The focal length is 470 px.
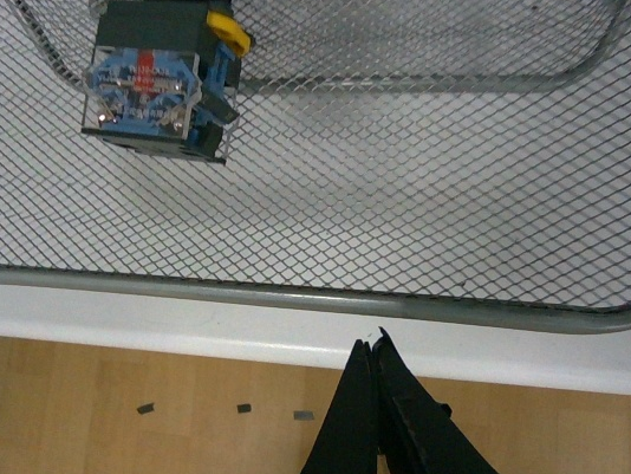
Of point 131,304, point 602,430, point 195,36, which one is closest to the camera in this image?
point 195,36

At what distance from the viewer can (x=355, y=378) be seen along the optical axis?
85mm

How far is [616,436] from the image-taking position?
84.4 cm

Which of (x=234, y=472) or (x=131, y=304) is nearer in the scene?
(x=131, y=304)

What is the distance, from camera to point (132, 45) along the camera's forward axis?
16.3 centimetres

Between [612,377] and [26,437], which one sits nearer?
[612,377]

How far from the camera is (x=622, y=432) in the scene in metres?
0.843

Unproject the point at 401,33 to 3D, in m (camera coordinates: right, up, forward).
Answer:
(0.043, 0.101, 0.235)

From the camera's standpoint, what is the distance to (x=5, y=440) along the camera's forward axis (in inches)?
39.88

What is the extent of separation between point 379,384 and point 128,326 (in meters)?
0.200

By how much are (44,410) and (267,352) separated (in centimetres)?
101.1

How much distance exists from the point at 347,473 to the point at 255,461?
964mm

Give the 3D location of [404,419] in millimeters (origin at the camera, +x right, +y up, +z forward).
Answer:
(14, -29, 74)

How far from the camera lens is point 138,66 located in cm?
16.3

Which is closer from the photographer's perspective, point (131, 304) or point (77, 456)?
point (131, 304)

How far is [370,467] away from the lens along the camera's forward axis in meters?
0.065

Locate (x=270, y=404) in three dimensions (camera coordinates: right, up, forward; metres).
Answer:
(-0.091, -0.335, 0.933)

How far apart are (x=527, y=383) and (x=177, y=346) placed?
0.170 meters

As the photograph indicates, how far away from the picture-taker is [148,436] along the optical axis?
3.166 ft

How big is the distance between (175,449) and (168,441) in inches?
0.88

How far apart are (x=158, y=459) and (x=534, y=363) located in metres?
0.950

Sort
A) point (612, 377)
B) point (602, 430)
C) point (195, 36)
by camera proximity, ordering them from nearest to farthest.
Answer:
point (195, 36) < point (612, 377) < point (602, 430)

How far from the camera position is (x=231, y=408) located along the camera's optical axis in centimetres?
94.4
